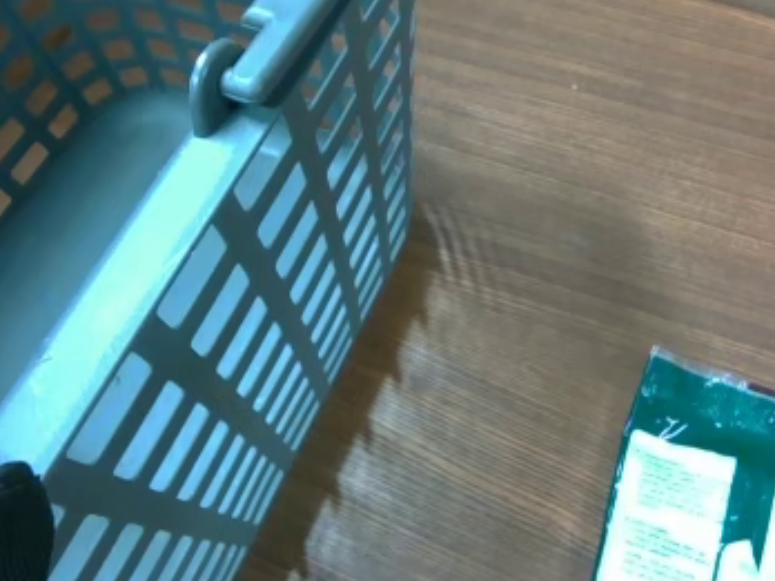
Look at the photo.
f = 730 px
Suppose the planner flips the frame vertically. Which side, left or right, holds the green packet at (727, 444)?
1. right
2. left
1. right
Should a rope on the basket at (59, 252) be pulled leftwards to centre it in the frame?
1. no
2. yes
1. no
